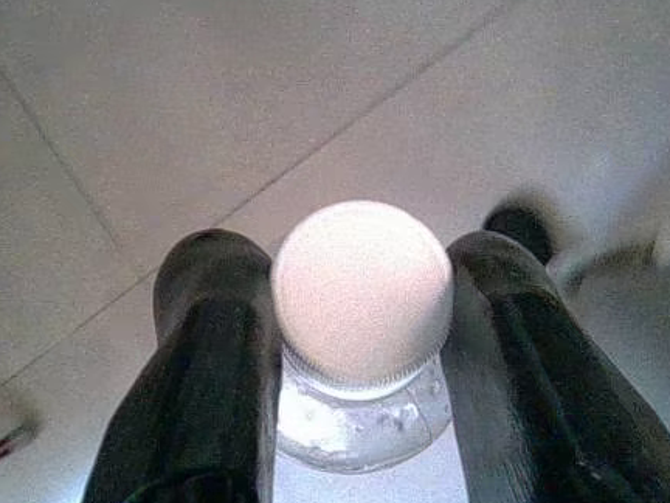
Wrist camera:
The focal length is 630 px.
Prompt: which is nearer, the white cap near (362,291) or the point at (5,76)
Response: the white cap near (362,291)

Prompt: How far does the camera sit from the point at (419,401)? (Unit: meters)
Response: 0.102 m

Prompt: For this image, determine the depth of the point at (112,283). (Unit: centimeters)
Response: 67.7 cm

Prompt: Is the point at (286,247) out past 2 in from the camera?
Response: yep

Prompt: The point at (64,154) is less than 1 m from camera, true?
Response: yep

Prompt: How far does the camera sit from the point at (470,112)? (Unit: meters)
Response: 0.595 m

